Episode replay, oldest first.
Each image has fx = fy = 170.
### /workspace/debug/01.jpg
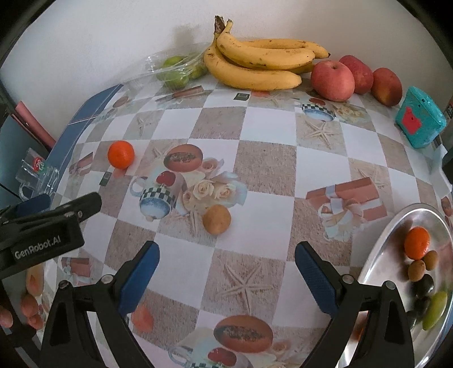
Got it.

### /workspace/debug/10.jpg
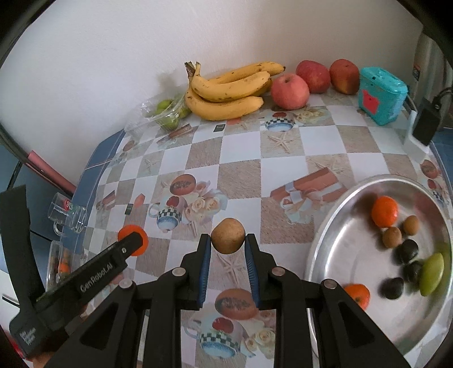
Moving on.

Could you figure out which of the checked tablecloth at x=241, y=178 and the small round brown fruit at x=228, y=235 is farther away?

The checked tablecloth

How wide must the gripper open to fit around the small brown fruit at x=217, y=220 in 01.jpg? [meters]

Roughly 0.026 m

